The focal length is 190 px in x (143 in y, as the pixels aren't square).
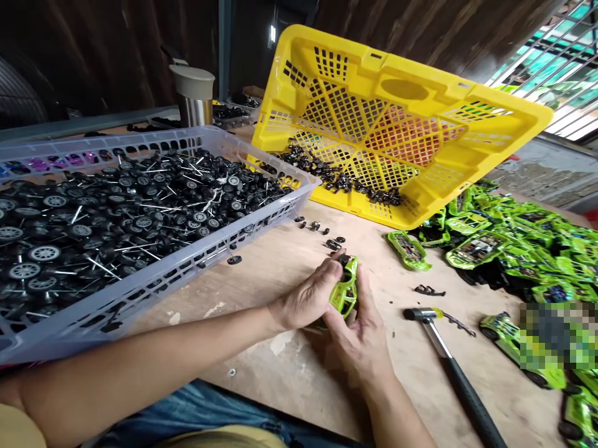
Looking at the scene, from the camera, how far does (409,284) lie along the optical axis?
0.396 metres

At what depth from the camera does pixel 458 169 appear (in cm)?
43.4

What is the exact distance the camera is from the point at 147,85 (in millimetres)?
1131

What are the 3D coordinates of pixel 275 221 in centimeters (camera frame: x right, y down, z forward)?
(-4.5, -0.7, 37.5)

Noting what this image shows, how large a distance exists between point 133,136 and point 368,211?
0.522 m

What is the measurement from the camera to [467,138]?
1.480 ft

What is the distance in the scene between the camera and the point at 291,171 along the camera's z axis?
0.364m

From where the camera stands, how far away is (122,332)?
0.716 feet

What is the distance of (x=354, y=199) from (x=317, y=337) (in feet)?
1.365

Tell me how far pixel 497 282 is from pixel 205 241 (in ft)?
1.848

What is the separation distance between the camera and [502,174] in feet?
6.001

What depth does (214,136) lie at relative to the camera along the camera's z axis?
1.307 feet

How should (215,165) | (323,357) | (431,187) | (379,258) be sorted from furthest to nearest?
(431,187) → (379,258) → (215,165) → (323,357)

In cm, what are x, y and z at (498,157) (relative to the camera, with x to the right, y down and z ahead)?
(36.3, -16.3, 36.2)

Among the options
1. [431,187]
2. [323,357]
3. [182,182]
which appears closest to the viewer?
[323,357]

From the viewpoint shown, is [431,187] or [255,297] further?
[431,187]

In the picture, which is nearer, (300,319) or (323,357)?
(300,319)

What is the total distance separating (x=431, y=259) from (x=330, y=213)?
0.281 meters

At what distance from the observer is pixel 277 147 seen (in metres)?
0.557

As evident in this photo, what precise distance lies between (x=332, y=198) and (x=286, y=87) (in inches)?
12.81

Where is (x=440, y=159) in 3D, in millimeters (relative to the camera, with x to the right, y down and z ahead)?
(362, -221, 505)

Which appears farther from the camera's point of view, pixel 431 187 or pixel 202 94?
pixel 431 187

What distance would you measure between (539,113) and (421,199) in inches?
9.69
